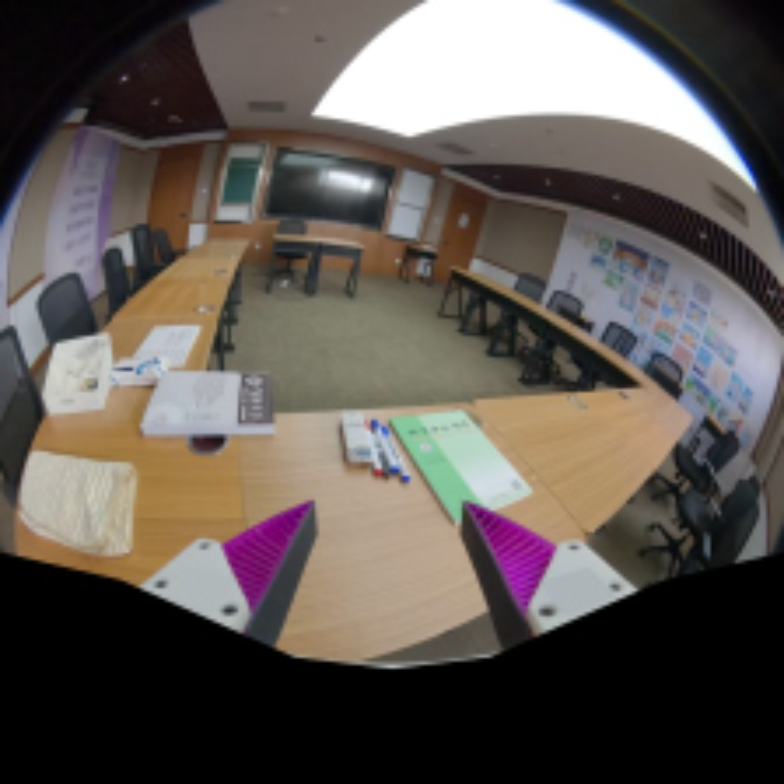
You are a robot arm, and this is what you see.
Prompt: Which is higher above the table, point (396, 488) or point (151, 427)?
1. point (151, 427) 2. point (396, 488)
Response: 1

